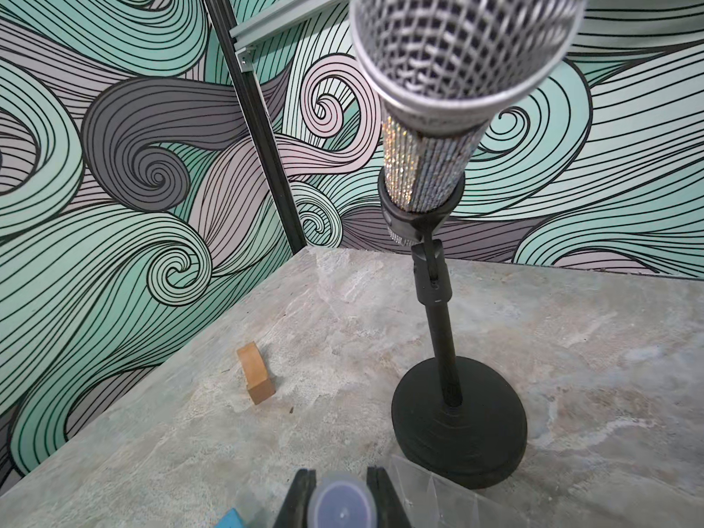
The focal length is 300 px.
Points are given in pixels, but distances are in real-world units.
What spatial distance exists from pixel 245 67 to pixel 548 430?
0.584m

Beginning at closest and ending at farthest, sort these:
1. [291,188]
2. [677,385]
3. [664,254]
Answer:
[677,385] → [664,254] → [291,188]

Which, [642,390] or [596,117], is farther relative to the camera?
[596,117]

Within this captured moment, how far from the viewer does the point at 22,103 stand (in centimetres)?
29.9

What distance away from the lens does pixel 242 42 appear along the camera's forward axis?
17.77 inches

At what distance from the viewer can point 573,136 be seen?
328mm

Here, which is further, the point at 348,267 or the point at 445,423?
the point at 348,267

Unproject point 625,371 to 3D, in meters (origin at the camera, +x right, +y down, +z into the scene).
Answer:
(0.216, 0.080, 0.248)

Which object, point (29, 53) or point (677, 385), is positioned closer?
point (677, 385)

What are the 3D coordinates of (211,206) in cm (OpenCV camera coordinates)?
(-23.9, -9.2, 48.8)

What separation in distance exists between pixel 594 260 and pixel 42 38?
2.194 ft

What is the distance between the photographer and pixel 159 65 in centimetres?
40.4

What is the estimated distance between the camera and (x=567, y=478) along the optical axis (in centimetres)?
20.6

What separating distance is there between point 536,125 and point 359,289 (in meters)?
0.266

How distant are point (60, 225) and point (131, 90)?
0.188 meters

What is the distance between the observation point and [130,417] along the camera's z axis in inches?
12.34

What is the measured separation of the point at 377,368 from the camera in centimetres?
29.5

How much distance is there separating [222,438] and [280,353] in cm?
9.4

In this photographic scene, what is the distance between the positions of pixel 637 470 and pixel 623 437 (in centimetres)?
1.9

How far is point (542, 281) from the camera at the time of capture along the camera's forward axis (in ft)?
1.093

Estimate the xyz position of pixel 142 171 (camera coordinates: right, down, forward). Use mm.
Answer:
(-294, -121, 398)

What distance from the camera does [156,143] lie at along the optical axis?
0.409 m

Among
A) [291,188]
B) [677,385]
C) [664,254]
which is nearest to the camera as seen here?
[677,385]
